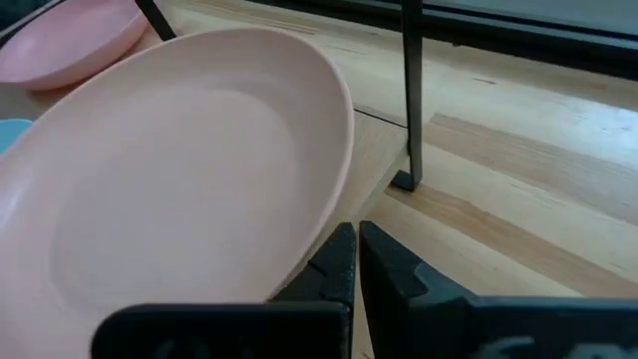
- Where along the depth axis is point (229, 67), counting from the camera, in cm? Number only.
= 20.0
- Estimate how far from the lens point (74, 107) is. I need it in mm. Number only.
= 198
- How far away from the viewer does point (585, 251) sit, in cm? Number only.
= 15.1
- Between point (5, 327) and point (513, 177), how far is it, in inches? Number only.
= 9.8
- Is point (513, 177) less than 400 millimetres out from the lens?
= Yep
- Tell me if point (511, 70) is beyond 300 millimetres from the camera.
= Nope
